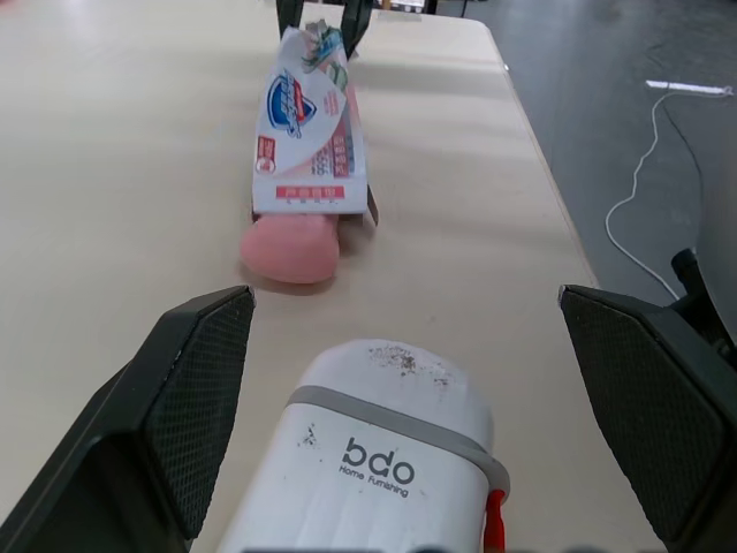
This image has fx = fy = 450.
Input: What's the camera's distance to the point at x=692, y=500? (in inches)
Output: 2.5 in
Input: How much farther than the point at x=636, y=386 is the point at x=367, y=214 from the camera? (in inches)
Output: 8.2 in
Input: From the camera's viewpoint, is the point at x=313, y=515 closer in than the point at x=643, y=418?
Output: nope
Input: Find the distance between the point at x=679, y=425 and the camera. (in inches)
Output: 2.5 in
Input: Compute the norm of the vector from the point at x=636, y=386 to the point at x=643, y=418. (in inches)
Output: 0.2 in
